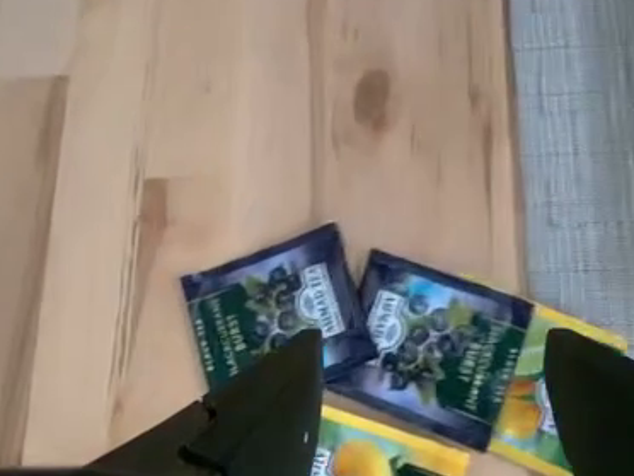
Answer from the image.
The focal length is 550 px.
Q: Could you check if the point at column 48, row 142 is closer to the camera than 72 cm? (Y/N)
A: Y
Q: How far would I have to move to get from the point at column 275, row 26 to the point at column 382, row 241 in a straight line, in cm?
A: 12.4 cm
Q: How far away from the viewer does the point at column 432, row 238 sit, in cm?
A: 24.3 cm
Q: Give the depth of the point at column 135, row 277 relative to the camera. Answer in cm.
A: 26.4 cm
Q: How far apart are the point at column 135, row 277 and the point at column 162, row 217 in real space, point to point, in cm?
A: 3.0 cm
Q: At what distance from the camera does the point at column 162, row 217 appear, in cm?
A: 26.9 cm
